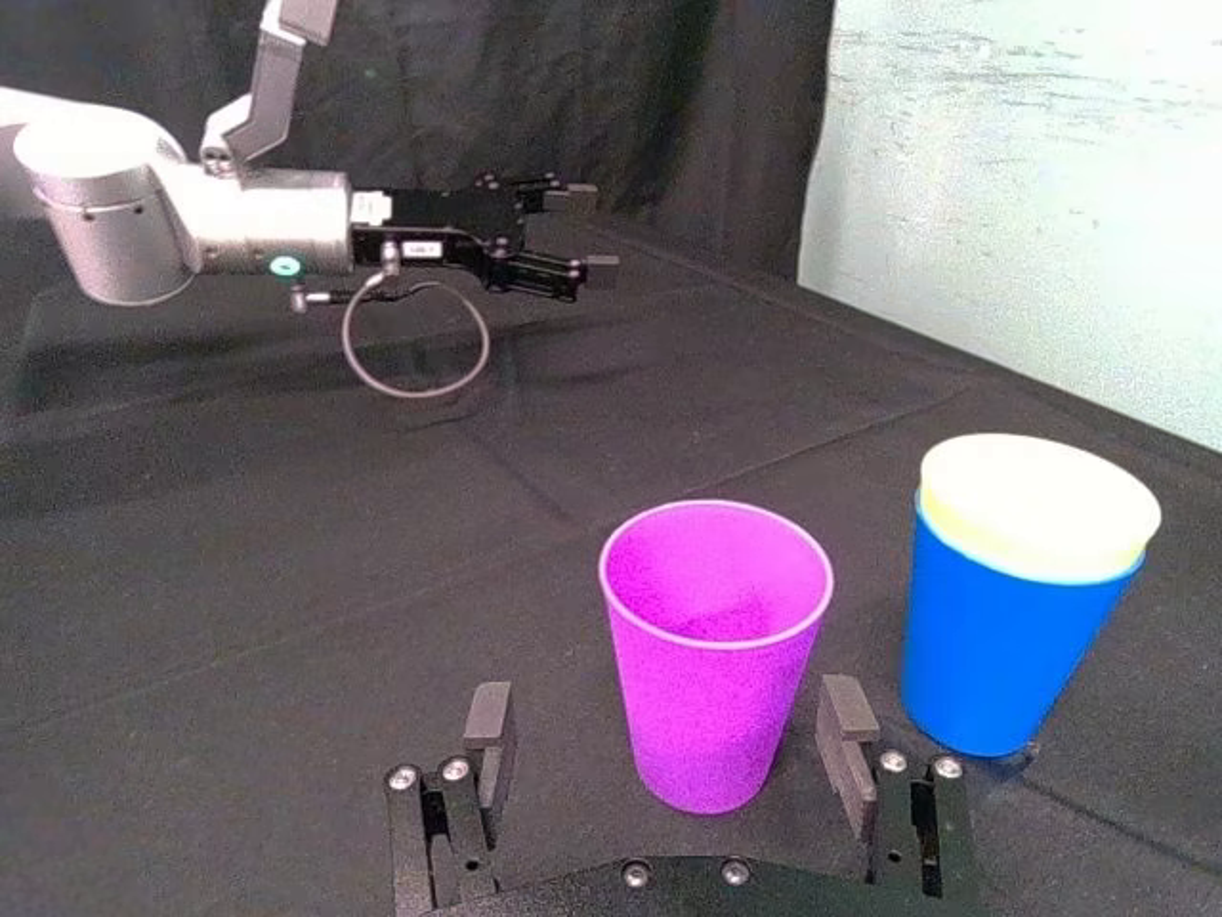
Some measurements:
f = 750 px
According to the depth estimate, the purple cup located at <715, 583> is 24.5 centimeters from the camera.
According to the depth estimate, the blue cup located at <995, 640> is 21.7 centimeters from the camera.
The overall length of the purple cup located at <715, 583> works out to 9.3 centimeters.
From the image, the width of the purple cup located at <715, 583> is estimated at 5.4 centimeters.
